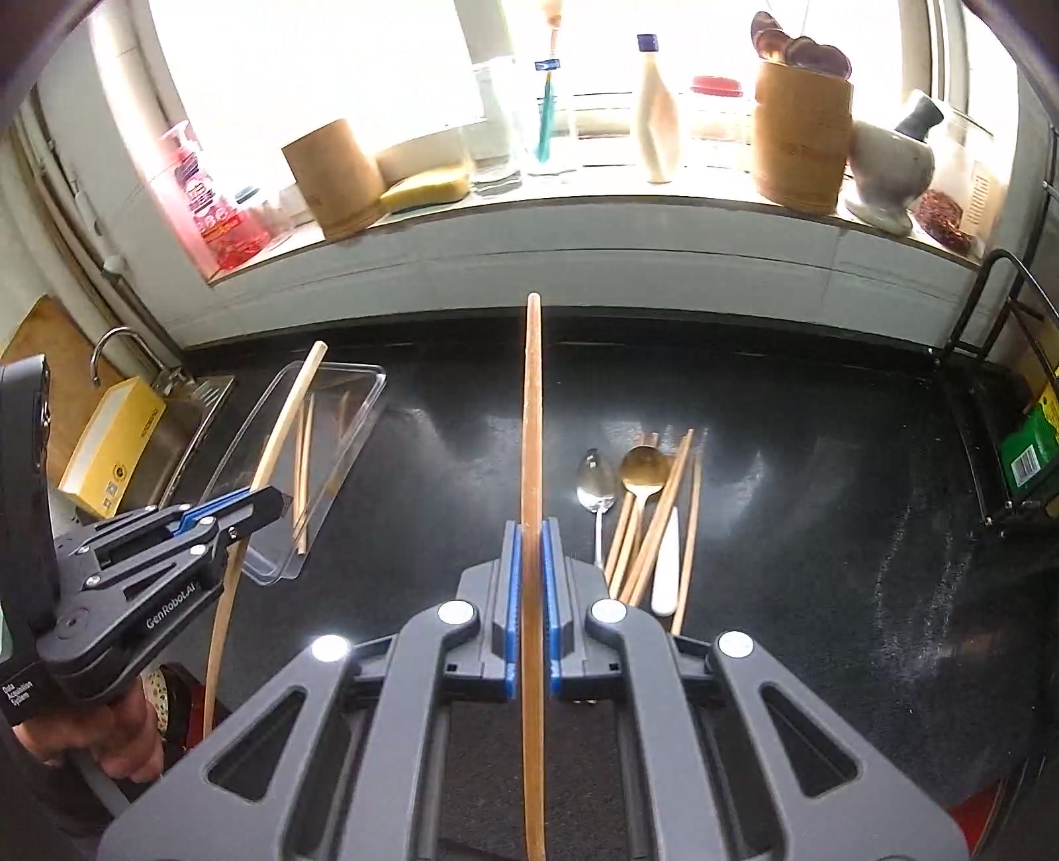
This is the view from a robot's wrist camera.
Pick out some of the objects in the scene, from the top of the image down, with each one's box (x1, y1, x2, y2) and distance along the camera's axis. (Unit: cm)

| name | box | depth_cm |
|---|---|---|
| white bottle | [631, 34, 682, 183] | 27.2 |
| clear drinking glass | [461, 56, 522, 195] | 34.3 |
| clear drinking glass | [524, 58, 580, 176] | 32.7 |
| wooden utensil holder | [282, 119, 385, 240] | 34.5 |
| yellow sponge | [381, 164, 470, 213] | 35.1 |
| clear plastic tray | [202, 362, 386, 585] | 47.5 |
| metal spoon | [610, 446, 672, 598] | 32.7 |
| metal spoon | [577, 448, 618, 568] | 35.2 |
| white handled knife | [651, 506, 680, 617] | 27.2 |

